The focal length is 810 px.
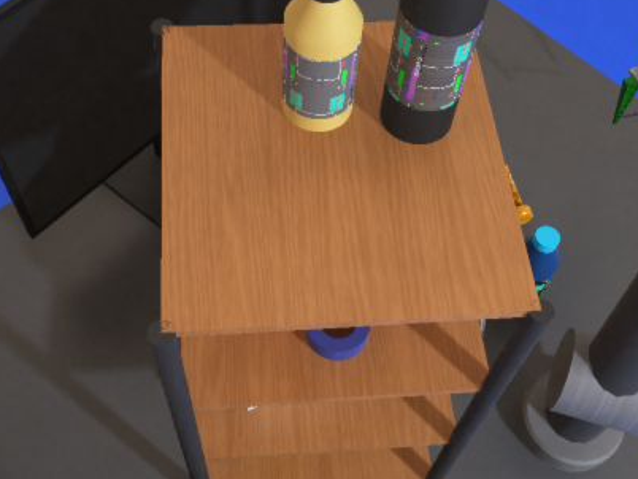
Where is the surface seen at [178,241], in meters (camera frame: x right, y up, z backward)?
(-0.103, -0.002, -0.594)

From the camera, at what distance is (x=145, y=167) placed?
117.2cm

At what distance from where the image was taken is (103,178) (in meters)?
1.05

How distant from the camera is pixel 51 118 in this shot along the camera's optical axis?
0.91 metres

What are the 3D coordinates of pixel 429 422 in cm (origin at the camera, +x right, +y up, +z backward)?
(11.5, -19.1, -83.7)

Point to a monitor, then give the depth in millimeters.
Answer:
[94, 53], 901 millimeters

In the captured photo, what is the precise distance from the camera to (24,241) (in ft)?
3.63

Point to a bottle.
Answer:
[321,49]

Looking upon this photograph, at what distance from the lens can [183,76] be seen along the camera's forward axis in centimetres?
67.9

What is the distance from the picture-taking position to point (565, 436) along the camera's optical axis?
956mm

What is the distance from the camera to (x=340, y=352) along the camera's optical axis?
0.70 meters

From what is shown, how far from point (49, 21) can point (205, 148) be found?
0.29 metres

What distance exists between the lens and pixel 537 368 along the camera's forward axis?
1047 mm
